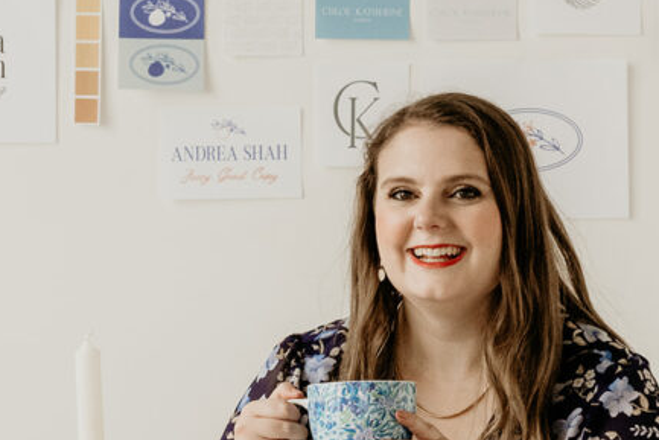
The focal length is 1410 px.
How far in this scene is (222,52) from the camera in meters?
2.61

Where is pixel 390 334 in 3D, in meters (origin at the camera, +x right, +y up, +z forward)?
(0.08, -0.16, 1.94)

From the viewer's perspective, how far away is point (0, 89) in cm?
264

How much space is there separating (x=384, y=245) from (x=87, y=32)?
1.01 metres

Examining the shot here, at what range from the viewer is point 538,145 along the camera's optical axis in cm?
258

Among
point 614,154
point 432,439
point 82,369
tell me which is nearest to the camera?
point 82,369

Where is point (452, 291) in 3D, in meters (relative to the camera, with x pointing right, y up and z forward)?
(0.16, -0.09, 1.81)

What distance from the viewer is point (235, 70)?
2613 mm

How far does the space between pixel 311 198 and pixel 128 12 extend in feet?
1.56

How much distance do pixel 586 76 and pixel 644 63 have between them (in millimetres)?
110

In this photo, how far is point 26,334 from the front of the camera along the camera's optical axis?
104 inches

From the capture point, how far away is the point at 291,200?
2614mm

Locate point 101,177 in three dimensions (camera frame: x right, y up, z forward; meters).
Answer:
(-0.42, 0.08, 2.63)

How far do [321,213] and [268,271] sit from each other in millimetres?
147

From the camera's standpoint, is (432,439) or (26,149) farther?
(26,149)

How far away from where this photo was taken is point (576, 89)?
2.58m

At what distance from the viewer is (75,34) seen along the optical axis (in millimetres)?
2633

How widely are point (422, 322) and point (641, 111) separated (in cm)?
87

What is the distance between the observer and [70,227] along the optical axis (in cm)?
264

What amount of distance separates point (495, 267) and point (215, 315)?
89cm

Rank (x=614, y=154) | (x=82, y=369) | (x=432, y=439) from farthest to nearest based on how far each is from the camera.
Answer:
(x=614, y=154) → (x=432, y=439) → (x=82, y=369)

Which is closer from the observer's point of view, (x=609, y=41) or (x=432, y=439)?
(x=432, y=439)
